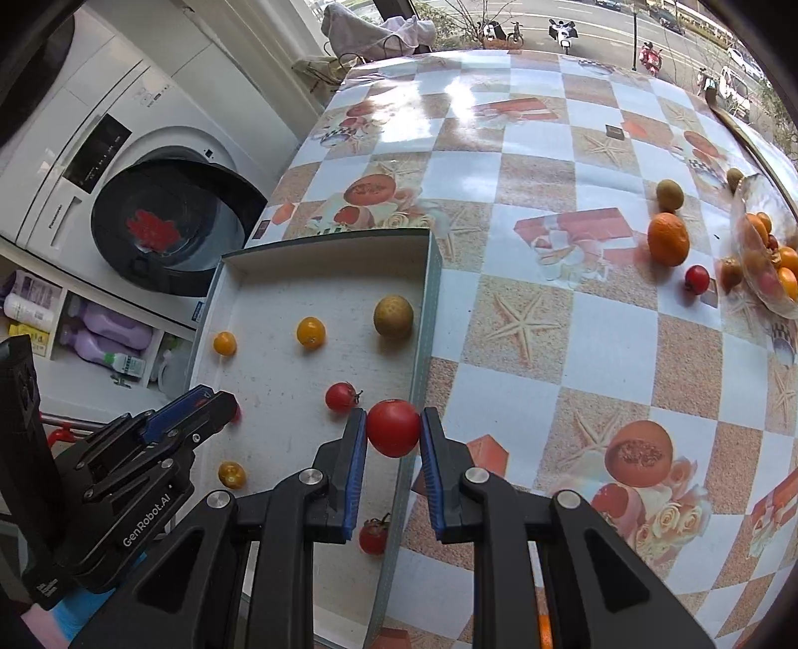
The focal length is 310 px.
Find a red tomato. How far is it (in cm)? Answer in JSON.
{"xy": [392, 422], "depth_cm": 10.7}
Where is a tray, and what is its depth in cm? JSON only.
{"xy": [333, 278], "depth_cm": 23.9}
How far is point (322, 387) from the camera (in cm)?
21.4
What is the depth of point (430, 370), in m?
0.195
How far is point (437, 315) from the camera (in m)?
0.204
